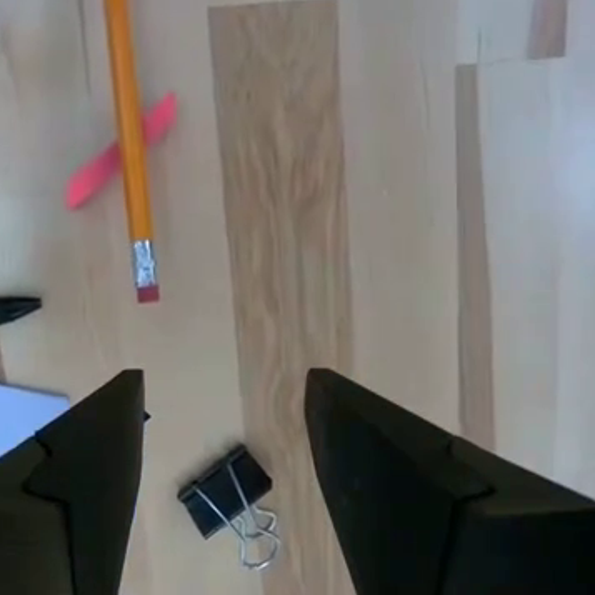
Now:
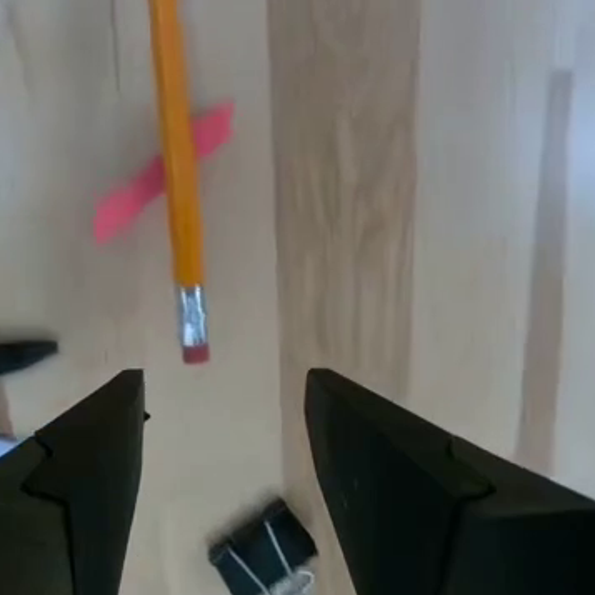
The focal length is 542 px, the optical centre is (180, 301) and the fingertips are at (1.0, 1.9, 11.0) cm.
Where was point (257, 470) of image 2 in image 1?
[220, 418]
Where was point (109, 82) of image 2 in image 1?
[78, 85]
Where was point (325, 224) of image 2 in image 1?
[267, 198]
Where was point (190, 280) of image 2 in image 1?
[141, 236]
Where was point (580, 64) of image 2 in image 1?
[483, 59]
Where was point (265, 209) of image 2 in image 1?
[213, 184]
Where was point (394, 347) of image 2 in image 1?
[336, 306]
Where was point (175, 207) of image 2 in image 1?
[129, 179]
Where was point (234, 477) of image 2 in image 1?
[198, 423]
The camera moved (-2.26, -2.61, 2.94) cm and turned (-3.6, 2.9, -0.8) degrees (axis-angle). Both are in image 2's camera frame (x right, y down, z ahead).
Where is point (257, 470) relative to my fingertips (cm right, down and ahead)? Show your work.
In image 1: (220, 418)
Lens distortion: small
Corrected for the turn = (220, 418) rotated by (3.6, -2.9, 0.8) degrees = (191, 383)
Parallax in y = 383 − 470 = -87 px
Pixels from centre = 383 − 301 = 82 px
Depth = (focal length × move down − pixels from centre × move ahead) / parallax = (542 × (-2.61) − 82 × 2.94) / (-87) = (-1414.62 − 241.08) / (-87) = -1655.7 / (-87) = 19.0 cm
Right of the camera = (x − centre x) × depth / focal length = (257 − 180) × 19.0 / 542 = 2.7 cm
Down from the camera = (y − centre y) × depth / focal length = (470 − 301) × 19.0 / 542 = 5.9 cm
From the fingertips = (right, down, depth) − fingertips = (2.7, 5.9, 19.0) − (1.0, 1.9, 11.0) = (1.7, 4.0, 8.0) cm
If I closed now, would that point be between the fingertips? no
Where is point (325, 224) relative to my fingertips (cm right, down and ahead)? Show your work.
In image 1: (267, 198)
Lens distortion: small
Corrected for the turn = (267, 198) rotated by (3.6, -2.9, 0.8) degrees = (242, 164)
Parallax in x = 242 − 325 = -83 px
Pixels from centre = 242 − 180 = 62 px
Depth = (focal length × move right − pixels from centre × move ahead) / parallax = (542 × (-2.26) − 62 × 2.94) / (-83) = (-1224.92 − 182.28) / (-83) = -1407.2 / (-83) = 17.0 cm
Right of the camera = (x − centre x) × depth / focal length = (325 − 180) × 17.0 / 542 = 4.5 cm
Down from the camera = (y − centre y) × depth / focal length = (224 − 301) × 17.0 / 542 = -2.4 cm
From the fingertips = (right, down, depth) − fingertips = (4.5, -2.4, 17.0) − (1.0, 1.9, 11.0) = (3.5, -4.3, 6.0) cm
If I closed now, would that point be between the fingertips? no
